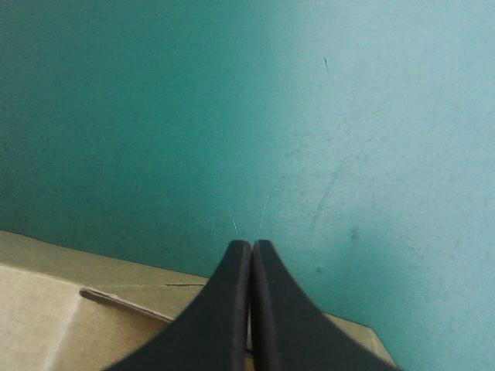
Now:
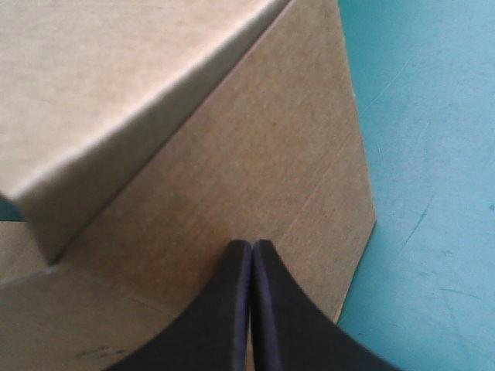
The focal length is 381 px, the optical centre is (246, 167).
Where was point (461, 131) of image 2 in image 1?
[290, 209]
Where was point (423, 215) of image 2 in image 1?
hidden
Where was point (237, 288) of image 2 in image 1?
on the gripper
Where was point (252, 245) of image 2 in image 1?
on the gripper
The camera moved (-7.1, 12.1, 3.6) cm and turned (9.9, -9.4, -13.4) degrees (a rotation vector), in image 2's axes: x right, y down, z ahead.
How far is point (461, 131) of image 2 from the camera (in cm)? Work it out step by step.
In image 1: (290, 209)
Lens distortion: small
Corrected for the turn = (290, 209) rotated by (-9.9, 9.4, 13.4) degrees = (338, 297)
Shift in y = 297 - 131 = 166 px
Pixels from centre = 297 - 167 = 130 px
Depth = (focal length * move down - pixels from centre * move ahead) / shift = (381 * 12.1 - 130 * 3.6) / 166 = (4610.1 - 468) / 166 = 4142.1 / 166 = 25.0 cm
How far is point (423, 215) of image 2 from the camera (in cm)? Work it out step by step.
In image 1: hidden, so can't triangulate
Estimated depth ≈ 23.9 cm
